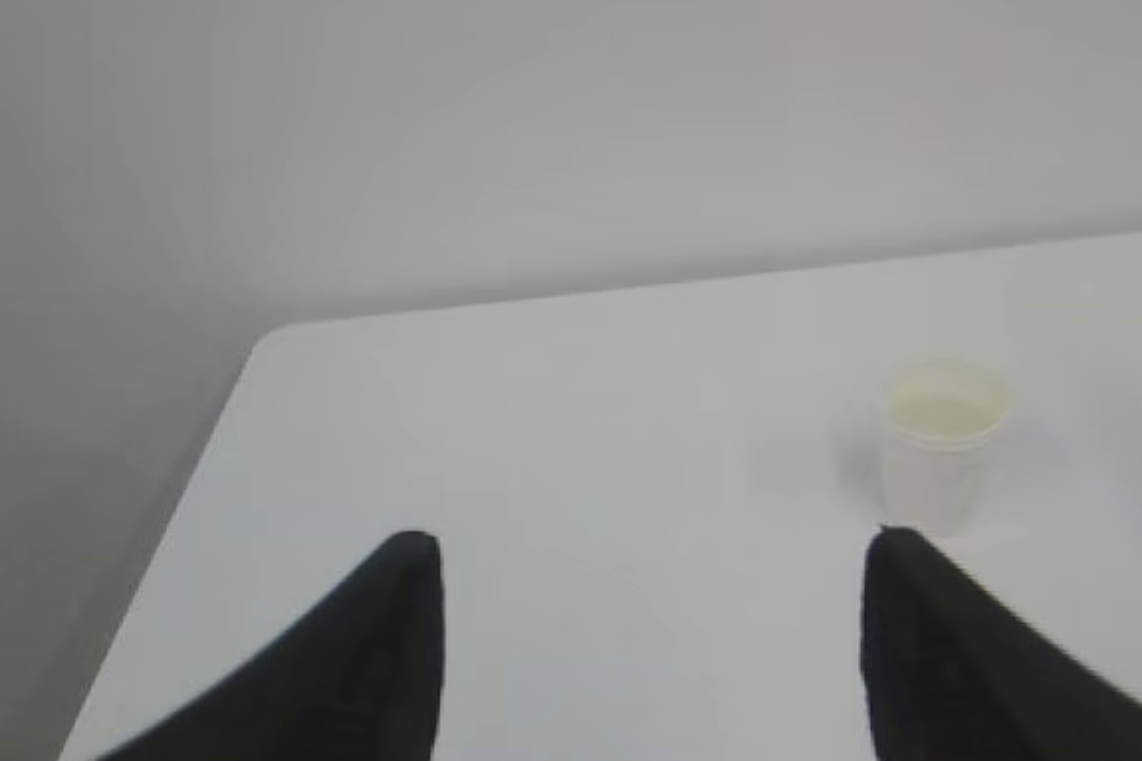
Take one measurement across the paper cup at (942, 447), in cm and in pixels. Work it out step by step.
Physical size ≈ 5.6 cm
Edges: (886, 430), (992, 462)
Size in the image = √((992 - 886)² + (462 - 430)²) = 111 px
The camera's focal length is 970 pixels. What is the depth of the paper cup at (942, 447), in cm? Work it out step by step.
Depth = focal length · physical size / size in the image = 970 · 5.6 / 111 = 48.9 cm
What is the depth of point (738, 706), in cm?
47.3
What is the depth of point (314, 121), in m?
0.694
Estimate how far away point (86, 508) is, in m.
0.942
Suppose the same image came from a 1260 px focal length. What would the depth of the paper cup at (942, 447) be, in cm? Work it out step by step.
Depth = focal length · physical size / size in the image = 1260 · 5.6 / 111 = 63.6 cm
